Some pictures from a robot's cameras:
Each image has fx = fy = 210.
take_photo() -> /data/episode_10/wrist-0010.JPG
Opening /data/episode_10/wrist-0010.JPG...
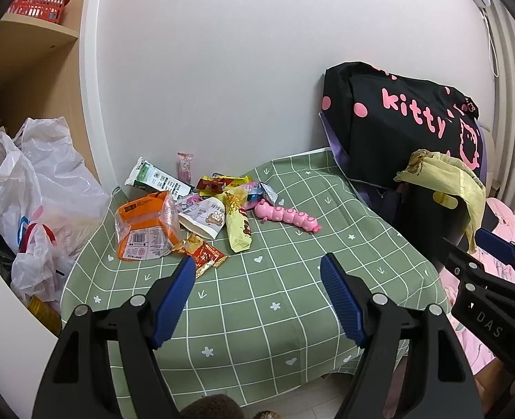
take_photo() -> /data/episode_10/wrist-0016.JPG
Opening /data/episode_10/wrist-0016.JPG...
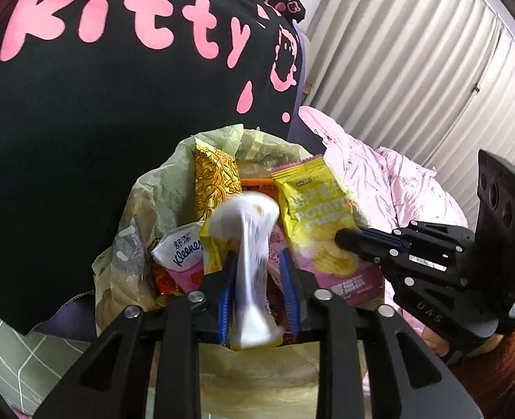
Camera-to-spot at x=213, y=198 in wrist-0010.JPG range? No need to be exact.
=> Roughly 45 cm
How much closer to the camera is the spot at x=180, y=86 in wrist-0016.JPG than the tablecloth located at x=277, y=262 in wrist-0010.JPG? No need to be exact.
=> 19 cm
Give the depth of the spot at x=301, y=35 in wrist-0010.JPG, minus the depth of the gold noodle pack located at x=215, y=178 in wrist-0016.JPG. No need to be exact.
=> 23 cm
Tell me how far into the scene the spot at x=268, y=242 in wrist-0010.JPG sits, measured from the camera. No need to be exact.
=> Roughly 39 cm
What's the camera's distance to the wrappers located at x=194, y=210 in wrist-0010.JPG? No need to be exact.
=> Roughly 44 cm
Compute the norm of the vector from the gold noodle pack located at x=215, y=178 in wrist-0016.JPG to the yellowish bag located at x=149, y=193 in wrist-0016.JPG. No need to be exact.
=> Roughly 5 cm
